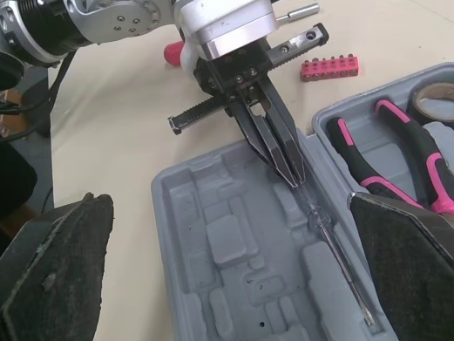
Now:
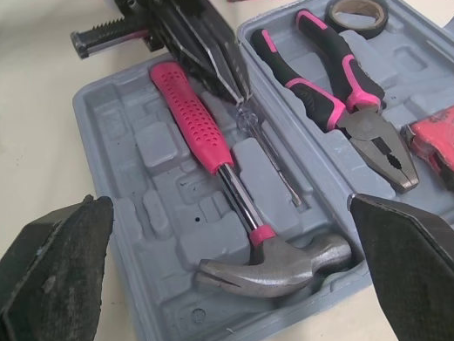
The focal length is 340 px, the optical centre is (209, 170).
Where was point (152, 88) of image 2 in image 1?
[225, 173]
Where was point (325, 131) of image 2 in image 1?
hidden
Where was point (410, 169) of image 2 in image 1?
out of view
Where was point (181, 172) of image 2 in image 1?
[249, 268]
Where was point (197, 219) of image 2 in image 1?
[262, 324]
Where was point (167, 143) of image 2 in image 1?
[236, 240]
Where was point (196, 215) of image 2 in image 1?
[261, 320]
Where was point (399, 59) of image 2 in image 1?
out of view
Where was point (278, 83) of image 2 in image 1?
[353, 180]
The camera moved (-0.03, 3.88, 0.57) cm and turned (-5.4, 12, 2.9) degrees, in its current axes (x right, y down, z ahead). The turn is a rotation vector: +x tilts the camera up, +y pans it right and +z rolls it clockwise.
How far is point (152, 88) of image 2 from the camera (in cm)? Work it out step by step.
Match in image 1: (225, 173)
Lens distortion: small
Corrected for the turn = (225, 173) rotated by (5.4, -12, -2.9) degrees = (153, 142)
Disparity in y = 142 - 88 = 54 px
Pixels from centre = 142 - 170 = -28 px
Depth = (focal length * move down - pixels from centre * move ahead) / disparity = (340 * 3.88 - (-28) * 0.57) / 54 = (1319.2 - (-15.96)) / 54 = 1335.16 / 54 = 24.7 cm
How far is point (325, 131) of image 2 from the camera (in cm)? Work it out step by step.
Match in image 1: hidden, so can't triangulate
Estimated depth ≈ 20.0 cm
